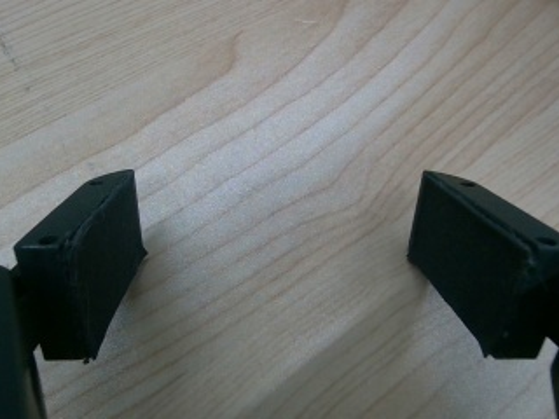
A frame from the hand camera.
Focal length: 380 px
Input: Depth estimate for the surface at x=282, y=299, please.
1. 173 millimetres
2. 102 millimetres
Output: 2.
Input: Length of the straight line joining the surface at x=233, y=383 and the surface at x=481, y=327?
1. 12 millimetres
2. 20 millimetres
3. 57 millimetres
4. 34 millimetres
Output: 3.
Input: What's the camera's distance to the surface at x=0, y=51?
1. 833 millimetres
2. 128 millimetres
3. 239 millimetres
4. 447 millimetres
Output: 2.
Input: Which has the lower depth value, the surface at x=247, y=116 or the surface at x=481, y=327?
1. the surface at x=247, y=116
2. the surface at x=481, y=327
Output: 2.
Input: Tell me the distance from the camera to the surface at x=128, y=53.
1. 449 millimetres
2. 243 millimetres
3. 72 millimetres
4. 132 millimetres
Output: 4.
Input: Depth to the surface at x=479, y=337, please.
1. 77 millimetres
2. 38 millimetres
Output: 1.
Input: Report the depth value at the surface at x=233, y=383.
1. 64 millimetres
2. 195 millimetres
3. 134 millimetres
4. 93 millimetres
Output: 4.
Input: Give the 3D distance separating the surface at x=282, y=299 and the surface at x=128, y=53.
1. 102 millimetres
2. 164 millimetres
3. 63 millimetres
Output: 1.
